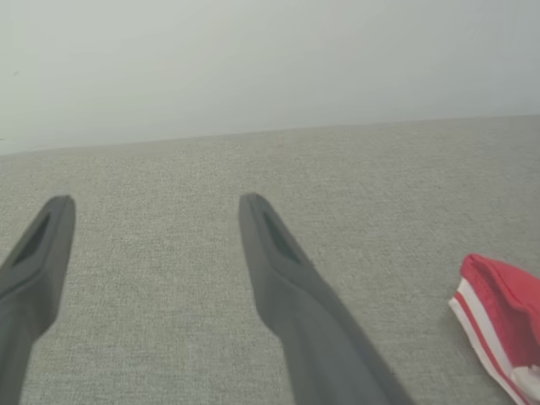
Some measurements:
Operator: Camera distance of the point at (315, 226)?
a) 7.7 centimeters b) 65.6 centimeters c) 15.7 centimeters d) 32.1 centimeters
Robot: d) 32.1 centimeters
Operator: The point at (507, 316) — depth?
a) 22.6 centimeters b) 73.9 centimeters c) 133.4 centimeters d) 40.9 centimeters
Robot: a) 22.6 centimeters
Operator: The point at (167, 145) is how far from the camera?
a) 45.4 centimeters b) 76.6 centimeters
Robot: a) 45.4 centimeters
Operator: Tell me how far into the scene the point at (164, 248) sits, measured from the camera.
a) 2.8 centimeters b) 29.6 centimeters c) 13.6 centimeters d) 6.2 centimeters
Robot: b) 29.6 centimeters
